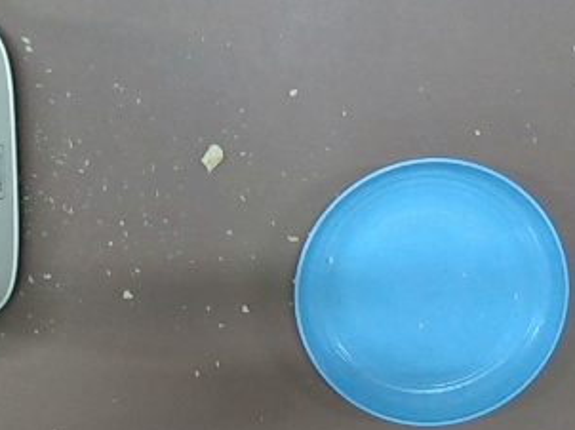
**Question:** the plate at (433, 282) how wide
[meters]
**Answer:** 0.199 m

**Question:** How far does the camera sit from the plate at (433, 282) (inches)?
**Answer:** 21.7 in

